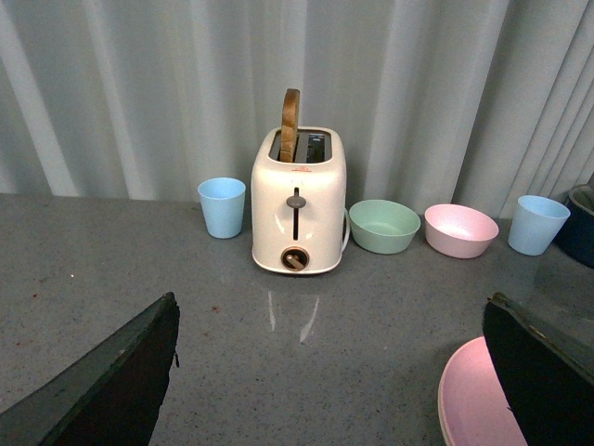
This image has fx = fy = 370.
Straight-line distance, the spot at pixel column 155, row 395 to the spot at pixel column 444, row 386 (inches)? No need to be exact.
about 13 inches
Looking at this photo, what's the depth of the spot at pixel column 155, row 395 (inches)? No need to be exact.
about 3 inches
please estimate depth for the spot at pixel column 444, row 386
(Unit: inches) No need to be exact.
about 14 inches
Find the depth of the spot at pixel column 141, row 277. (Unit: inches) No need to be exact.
about 22 inches
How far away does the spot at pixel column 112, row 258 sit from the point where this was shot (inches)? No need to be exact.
about 23 inches
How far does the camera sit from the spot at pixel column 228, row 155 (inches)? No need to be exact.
about 27 inches
